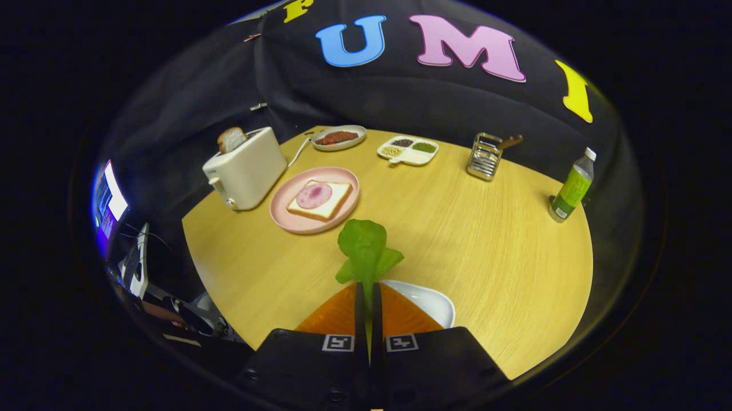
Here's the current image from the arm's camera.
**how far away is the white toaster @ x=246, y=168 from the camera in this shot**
34.5 cm.

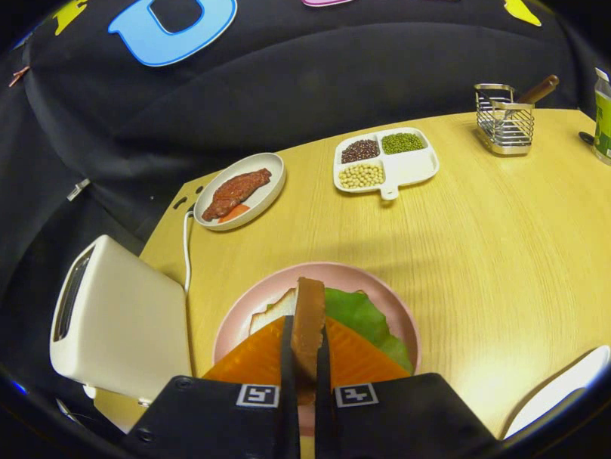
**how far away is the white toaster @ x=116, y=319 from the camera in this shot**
16.6 cm.

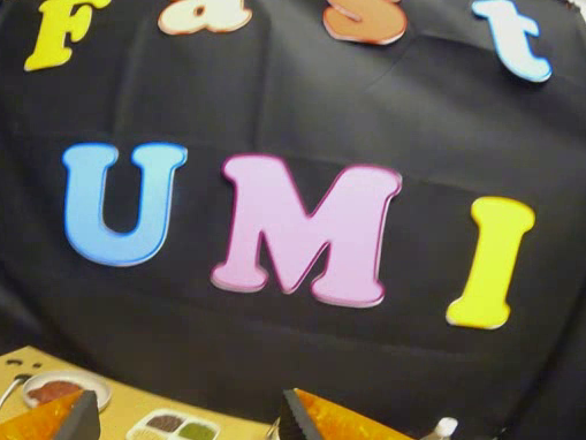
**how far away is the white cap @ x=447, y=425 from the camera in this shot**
42.1 cm.

